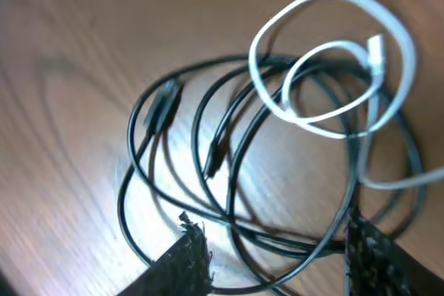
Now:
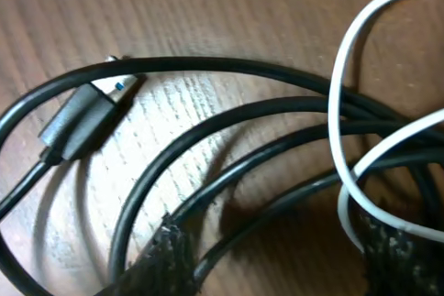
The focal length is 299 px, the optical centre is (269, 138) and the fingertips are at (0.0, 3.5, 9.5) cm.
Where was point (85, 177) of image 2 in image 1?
[167, 141]
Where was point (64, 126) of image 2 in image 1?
[154, 113]
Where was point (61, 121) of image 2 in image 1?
[152, 111]
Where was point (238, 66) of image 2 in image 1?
[222, 60]
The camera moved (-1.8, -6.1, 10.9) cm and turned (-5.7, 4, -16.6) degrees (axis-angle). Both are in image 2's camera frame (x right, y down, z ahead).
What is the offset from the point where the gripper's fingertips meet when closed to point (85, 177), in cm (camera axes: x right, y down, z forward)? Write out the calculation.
In image 1: (167, 141)
Lens distortion: small
Without the rotation = (167, 141) rotated by (5.7, -4, 16.6) degrees = (150, 78)
Disparity in y = 78 - 177 = -99 px
Pixels from centre = 78 - 138 = -60 px
Depth = (focal length * move down - pixels from centre * move ahead) / disparity = (299 * (-6.1) - (-60) * 10.9) / (-99) = (-1823.9 - (-654)) / (-99) = -1169.9 / (-99) = 11.8 cm
Right of the camera = (x - centre x) * depth / focal length = (85 - 269) * 11.8 / 299 = -7.3 cm
Down from the camera = (y - centre y) * depth / focal length = (177 - 138) * 11.8 / 299 = 1.5 cm
Offset = (right, down, depth) - fingertips = (-7.3, 1.5, 11.8) - (0.0, 3.5, 9.5) = (-7.3, -2.0, 2.3) cm
If I closed now, would that point be between the fingertips? no
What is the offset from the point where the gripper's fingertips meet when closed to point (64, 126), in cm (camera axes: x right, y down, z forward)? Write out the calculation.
In image 1: (154, 113)
Lens distortion: small
Without the rotation = (154, 113) rotated by (5.7, -4, 16.6) degrees = (144, 45)
Disparity in y = 45 - 126 = -81 px
Pixels from centre = 45 - 138 = -93 px
Depth = (focal length * move down - pixels from centre * move ahead) / disparity = (299 * (-6.1) - (-93) * 10.9) / (-81) = (-1823.9 - (-1013.7)) / (-81) = -810.2 / (-81) = 10.0 cm
Right of the camera = (x - centre x) * depth / focal length = (64 - 269) * 10.0 / 299 = -6.9 cm
Down from the camera = (y - centre y) * depth / focal length = (126 - 138) * 10.0 / 299 = -0.4 cm
Offset = (right, down, depth) - fingertips = (-6.9, -0.4, 10.0) - (0.0, 3.5, 9.5) = (-6.9, -3.9, 0.5) cm
If I closed now, would that point be between the fingertips? no
